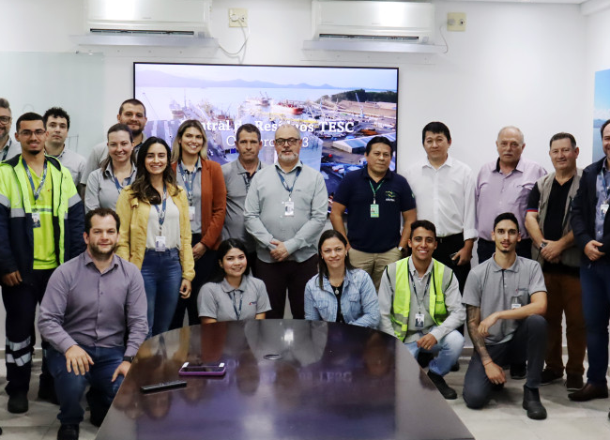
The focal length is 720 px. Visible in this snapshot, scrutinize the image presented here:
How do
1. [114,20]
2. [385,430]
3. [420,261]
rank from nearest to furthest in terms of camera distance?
[385,430]
[420,261]
[114,20]

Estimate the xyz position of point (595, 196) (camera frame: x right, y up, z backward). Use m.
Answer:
(1.91, 0.15, -4.63)

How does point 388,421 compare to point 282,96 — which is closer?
point 388,421

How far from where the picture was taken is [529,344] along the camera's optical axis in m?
4.65

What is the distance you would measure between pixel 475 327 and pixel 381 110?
7.12ft

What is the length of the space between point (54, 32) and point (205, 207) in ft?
7.13

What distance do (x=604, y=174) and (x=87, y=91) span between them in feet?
13.3

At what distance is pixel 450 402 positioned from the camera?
15.7 ft

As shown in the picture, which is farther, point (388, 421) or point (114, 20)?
point (114, 20)

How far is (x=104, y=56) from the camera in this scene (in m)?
5.96

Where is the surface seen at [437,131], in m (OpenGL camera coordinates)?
(1.03, 0.68, -5.48)

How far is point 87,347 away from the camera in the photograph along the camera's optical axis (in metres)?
4.11

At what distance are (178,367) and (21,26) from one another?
407 centimetres

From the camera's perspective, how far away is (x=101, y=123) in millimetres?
6003

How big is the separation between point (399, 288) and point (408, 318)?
21 cm

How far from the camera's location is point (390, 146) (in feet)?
18.9

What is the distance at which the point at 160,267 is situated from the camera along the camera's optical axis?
4596 millimetres

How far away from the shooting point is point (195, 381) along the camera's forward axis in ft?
9.19

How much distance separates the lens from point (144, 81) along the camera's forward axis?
5976 mm

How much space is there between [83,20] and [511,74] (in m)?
3.65

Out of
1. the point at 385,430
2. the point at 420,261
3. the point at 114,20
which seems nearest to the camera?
the point at 385,430

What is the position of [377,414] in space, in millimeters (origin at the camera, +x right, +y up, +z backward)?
(248, -661, -2441)
